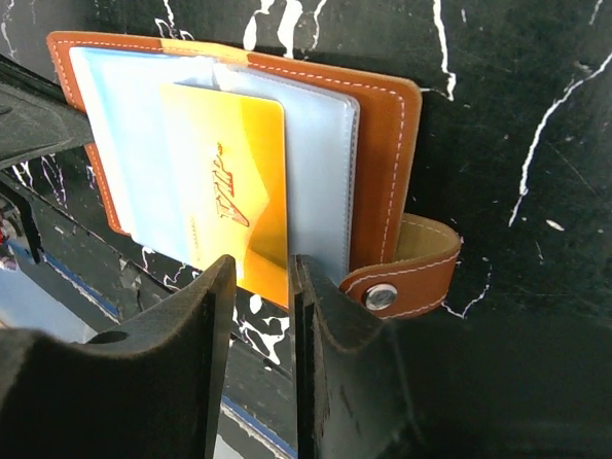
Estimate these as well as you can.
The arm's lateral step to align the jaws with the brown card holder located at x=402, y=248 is 4 centimetres right.
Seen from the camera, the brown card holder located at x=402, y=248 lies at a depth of 12 centimetres.
